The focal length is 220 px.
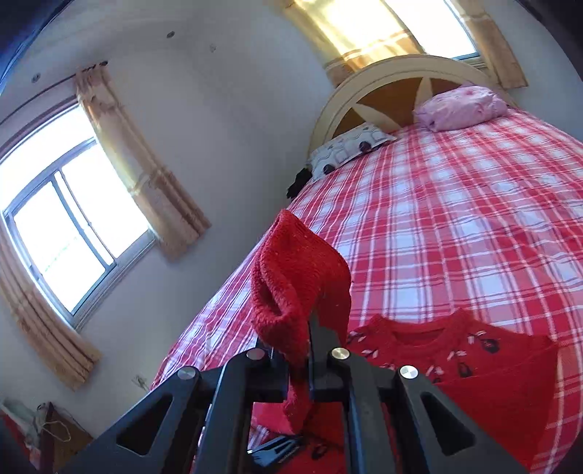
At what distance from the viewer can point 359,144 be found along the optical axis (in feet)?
4.242

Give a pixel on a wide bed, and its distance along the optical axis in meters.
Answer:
(455,226), 0.429 meters

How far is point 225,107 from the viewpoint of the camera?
78.36 inches

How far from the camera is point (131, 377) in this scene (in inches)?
42.83

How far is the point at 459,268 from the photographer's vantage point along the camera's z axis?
347 mm

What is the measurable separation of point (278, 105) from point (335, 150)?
2.996 ft

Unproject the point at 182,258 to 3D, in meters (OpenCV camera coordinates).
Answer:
(-0.844, 0.052, 1.559)

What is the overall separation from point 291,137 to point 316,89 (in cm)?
54.7

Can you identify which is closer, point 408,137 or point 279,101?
point 408,137

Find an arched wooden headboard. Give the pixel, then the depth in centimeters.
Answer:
(382,88), 127.5 centimeters

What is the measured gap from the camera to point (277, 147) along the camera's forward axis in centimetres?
209.1

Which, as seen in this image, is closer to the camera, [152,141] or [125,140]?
[125,140]

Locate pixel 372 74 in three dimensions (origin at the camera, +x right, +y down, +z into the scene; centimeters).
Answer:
(60.7, -134.8, 123.3)

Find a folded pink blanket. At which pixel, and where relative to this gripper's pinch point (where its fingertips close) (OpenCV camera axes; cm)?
(460, 108), offset (94.4, -84.7, 66.6)

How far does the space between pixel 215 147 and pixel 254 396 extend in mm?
2206

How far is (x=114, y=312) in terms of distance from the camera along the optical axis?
44.16 inches

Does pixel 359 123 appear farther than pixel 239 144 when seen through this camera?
No

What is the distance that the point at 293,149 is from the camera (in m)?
2.027

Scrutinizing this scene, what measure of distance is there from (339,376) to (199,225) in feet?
5.480

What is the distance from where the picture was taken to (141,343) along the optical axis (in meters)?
1.214
